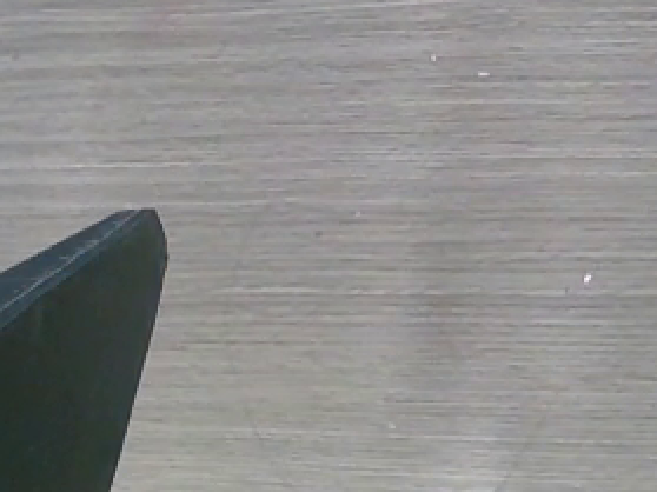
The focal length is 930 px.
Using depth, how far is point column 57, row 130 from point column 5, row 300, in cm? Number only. 31
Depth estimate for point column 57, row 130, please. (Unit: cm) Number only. 41
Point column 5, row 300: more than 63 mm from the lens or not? Yes.
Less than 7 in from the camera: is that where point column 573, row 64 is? No.
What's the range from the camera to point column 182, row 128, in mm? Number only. 393
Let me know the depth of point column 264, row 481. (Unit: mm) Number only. 361
